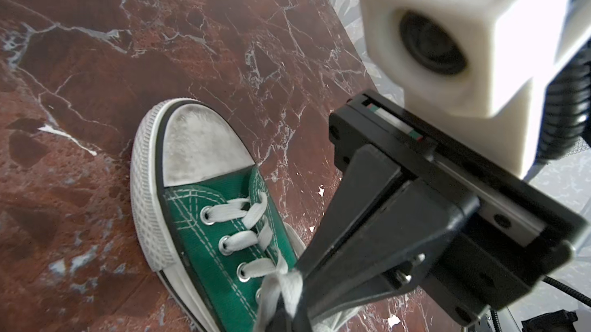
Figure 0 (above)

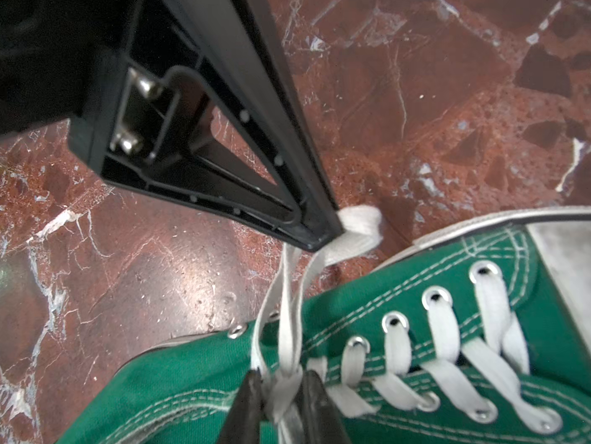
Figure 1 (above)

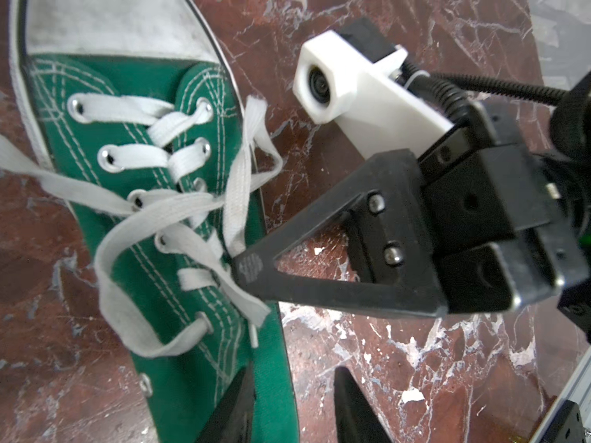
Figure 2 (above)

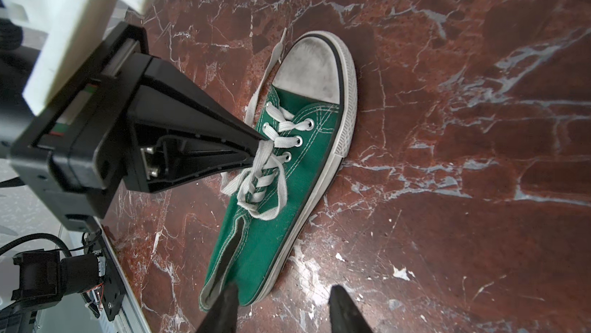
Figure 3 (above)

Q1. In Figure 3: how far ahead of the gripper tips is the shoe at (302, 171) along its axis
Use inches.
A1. Around 4.8in

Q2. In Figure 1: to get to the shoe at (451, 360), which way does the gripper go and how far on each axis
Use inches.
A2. Right 2.4in, up 0.2in and forward 0.2in

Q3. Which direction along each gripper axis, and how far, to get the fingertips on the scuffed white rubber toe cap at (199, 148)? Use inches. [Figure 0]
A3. Left 2.0in, up 1.1in and forward 3.4in

